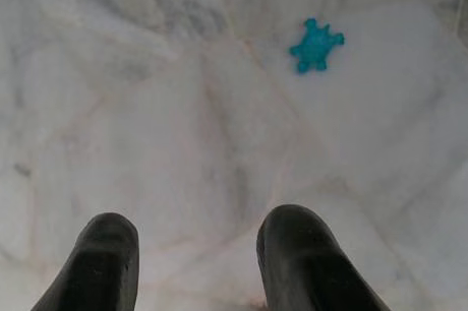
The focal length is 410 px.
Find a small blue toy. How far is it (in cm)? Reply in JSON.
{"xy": [316, 44], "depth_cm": 67.7}
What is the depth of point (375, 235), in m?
0.648
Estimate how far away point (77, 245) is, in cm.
8.6
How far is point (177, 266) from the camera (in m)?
0.655
